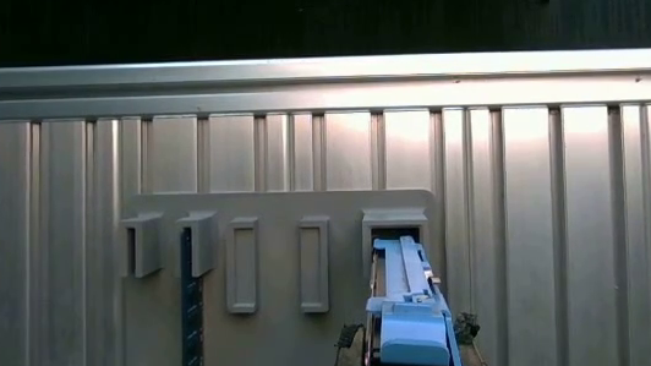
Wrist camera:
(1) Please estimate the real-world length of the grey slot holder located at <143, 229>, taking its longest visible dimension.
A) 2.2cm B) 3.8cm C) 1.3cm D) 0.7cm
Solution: B)
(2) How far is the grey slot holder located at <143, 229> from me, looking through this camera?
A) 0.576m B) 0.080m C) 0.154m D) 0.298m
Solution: D)
